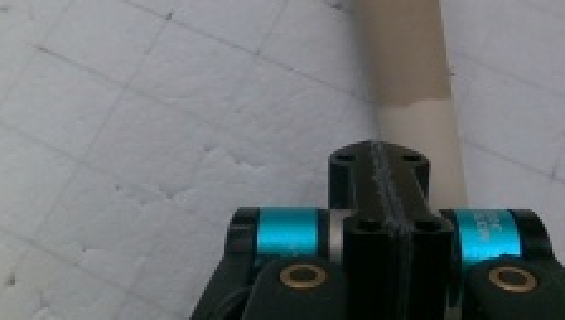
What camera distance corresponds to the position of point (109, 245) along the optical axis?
11.5cm

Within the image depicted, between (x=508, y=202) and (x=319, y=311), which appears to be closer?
(x=319, y=311)

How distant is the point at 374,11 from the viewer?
0.124m

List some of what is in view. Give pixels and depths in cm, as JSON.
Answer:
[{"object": "handle", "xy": [397, 1], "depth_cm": 12.3}]

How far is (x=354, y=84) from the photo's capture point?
0.402 feet

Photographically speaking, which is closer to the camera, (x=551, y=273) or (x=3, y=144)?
(x=551, y=273)

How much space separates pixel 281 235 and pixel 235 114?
51 millimetres

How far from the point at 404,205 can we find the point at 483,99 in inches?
2.13

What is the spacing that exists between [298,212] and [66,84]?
0.245 feet

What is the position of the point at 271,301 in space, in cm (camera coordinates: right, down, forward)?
(-0.1, 1.7, 6.4)

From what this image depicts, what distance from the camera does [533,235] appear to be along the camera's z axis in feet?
0.245

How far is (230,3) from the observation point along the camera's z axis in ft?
0.431

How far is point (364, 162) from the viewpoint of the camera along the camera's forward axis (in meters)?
0.089

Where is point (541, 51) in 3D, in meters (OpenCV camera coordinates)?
(0.060, -0.025, 0.122)

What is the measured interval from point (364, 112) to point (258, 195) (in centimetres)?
3.0

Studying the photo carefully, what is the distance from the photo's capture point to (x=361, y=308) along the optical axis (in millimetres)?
73

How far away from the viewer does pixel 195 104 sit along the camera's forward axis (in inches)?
4.87

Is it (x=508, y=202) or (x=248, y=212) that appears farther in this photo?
(x=508, y=202)
